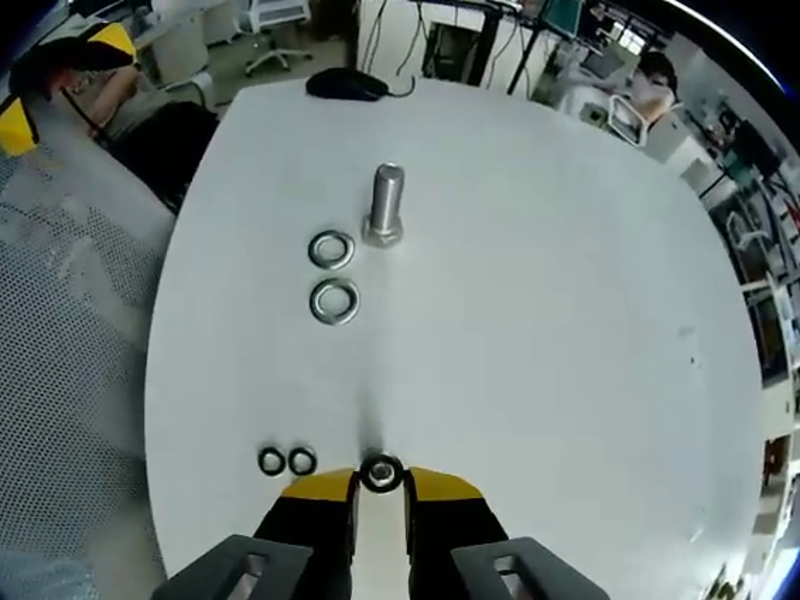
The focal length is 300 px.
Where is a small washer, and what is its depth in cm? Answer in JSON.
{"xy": [327, 237], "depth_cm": 22.3}
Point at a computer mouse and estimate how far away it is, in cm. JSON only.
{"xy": [332, 84], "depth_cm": 28.1}
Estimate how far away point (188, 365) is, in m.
0.187
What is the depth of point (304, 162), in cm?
25.4
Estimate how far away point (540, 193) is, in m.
0.262
